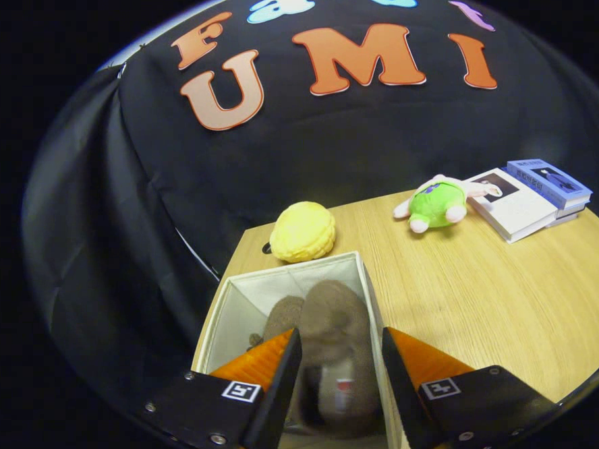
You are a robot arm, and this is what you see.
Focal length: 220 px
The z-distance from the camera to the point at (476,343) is 19.6 centimetres.
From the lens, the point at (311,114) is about 61.0 centimetres away.
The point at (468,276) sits 30.6 centimetres from the camera.
